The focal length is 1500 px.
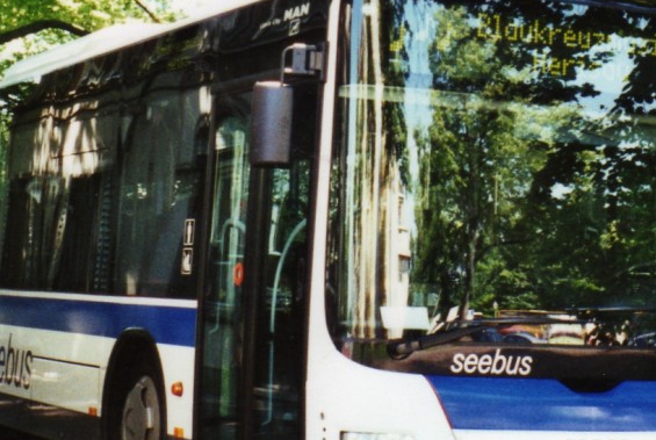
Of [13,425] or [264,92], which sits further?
[13,425]

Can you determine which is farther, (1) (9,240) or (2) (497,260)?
(1) (9,240)

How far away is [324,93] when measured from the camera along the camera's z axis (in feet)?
25.8

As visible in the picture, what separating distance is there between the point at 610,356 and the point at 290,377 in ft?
5.58

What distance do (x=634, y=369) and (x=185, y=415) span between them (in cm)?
290

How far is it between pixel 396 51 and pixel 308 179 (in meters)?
0.83

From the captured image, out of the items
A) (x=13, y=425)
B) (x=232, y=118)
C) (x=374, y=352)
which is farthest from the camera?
(x=13, y=425)

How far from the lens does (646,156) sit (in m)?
8.15

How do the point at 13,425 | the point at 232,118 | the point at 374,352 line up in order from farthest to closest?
the point at 13,425 → the point at 232,118 → the point at 374,352

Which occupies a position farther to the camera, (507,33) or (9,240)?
(9,240)

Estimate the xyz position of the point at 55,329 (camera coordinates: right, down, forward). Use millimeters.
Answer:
(-2085, 833, 11648)

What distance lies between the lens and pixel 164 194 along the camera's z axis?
10.0m

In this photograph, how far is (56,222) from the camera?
11948 mm

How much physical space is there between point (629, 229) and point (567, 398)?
98 cm

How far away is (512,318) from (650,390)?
2.92ft

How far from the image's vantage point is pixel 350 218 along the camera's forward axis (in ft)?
25.2

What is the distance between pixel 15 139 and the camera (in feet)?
43.0

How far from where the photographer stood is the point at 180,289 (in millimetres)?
9579

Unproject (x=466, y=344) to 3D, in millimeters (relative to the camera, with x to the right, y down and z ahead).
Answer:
(706, 634, 7672)

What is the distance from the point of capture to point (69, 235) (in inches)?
459

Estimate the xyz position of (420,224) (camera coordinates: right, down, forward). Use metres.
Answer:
(0.47, 0.02, 7.65)

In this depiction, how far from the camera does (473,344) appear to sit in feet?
25.2

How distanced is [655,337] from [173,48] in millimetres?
3979
